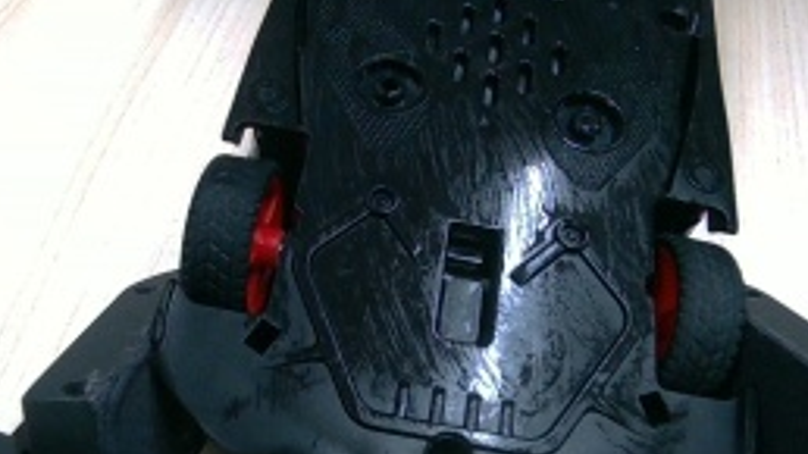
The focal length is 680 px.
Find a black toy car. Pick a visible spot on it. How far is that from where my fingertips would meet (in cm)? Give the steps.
Where the fingertips would meet: at (433, 311), depth ≈ 11.4 cm
Black toy car: at (455, 314), depth ≈ 7.2 cm
Ahead = object depth - fingertip depth = 7.2 - 11.4 = -4.2 cm
Right of the fingertips ≈ -0.1 cm
Down from the fingertips ≈ -0.2 cm
Straight-line distance = sqrt(ahead^2 + right^2 + down^2) = sqrt((-4.2)^2 + (-0.1)^2 + (-0.2)^2) = 4.2 cm
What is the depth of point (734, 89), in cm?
13.7
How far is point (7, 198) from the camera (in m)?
0.129
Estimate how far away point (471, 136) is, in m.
0.079
